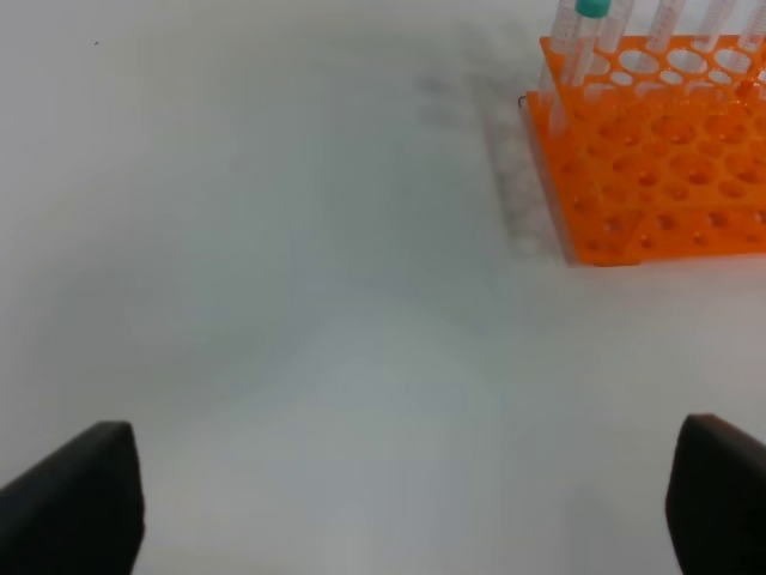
How much approach distance remains between the fingertips and the rack seen at (652,157)?
(A) 131 cm
(B) 61 cm
(C) 28 cm

C

Do I correct left or right to get aligned with the rack seen at (652,157)?
(A) left
(B) right

B

